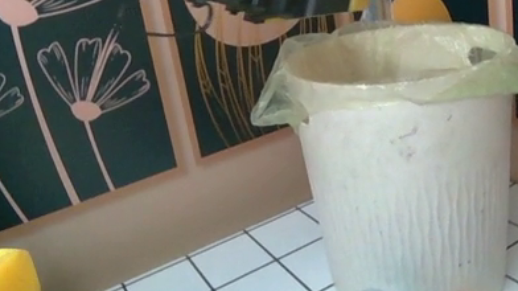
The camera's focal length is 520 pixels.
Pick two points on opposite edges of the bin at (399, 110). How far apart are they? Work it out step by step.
Physical size ≈ 34.0 cm
Edges: (381, 288), (399, 25)
Size in pixels = √((399 − 381)² + (288 − 25)²) = 264 px
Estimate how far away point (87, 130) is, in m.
0.772
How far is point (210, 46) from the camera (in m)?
0.855
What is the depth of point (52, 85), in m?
0.737
